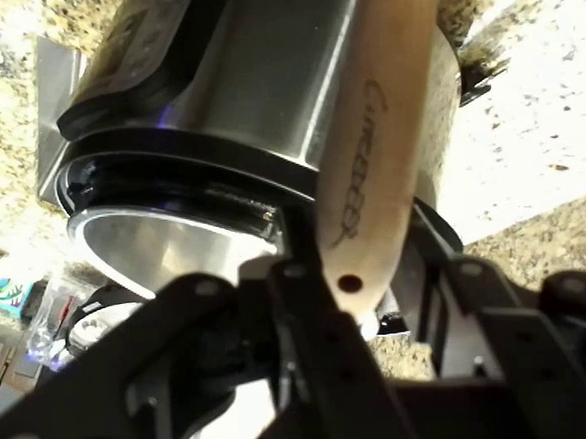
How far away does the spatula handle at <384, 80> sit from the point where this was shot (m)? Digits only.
0.148
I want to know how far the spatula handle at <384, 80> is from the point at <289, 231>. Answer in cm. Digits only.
4.3
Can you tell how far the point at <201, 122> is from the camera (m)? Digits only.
0.294
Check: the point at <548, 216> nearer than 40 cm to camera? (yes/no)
no
